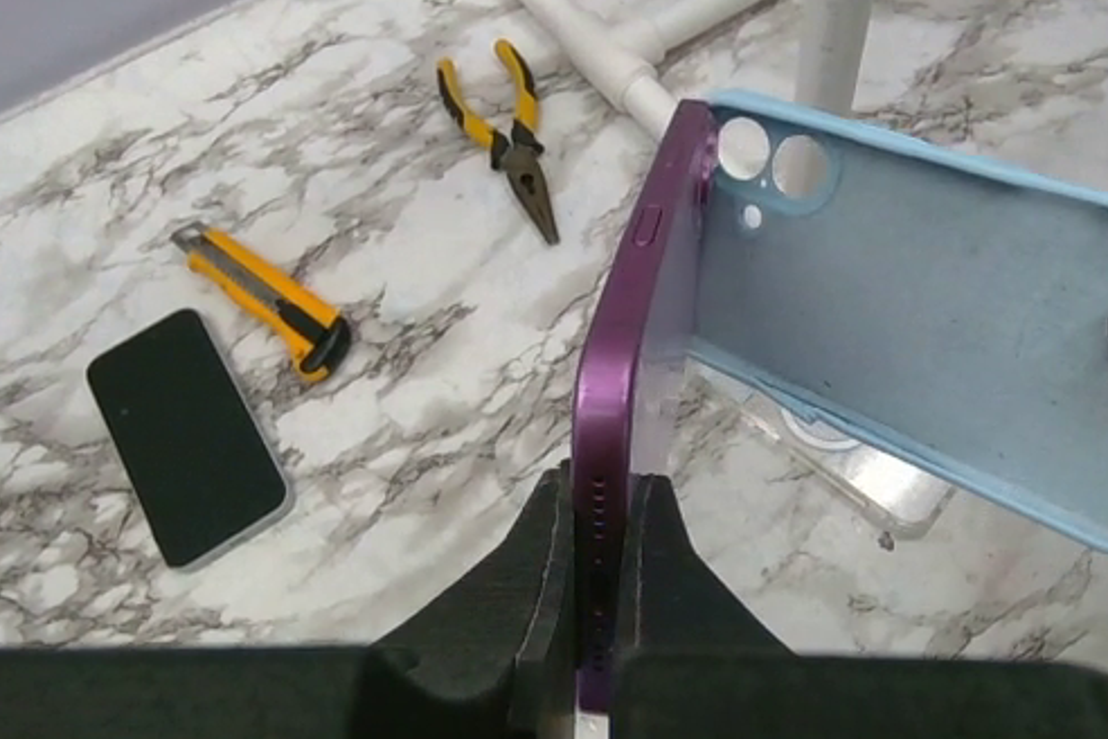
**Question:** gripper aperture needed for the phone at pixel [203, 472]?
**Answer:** 2.7 in, roughly.

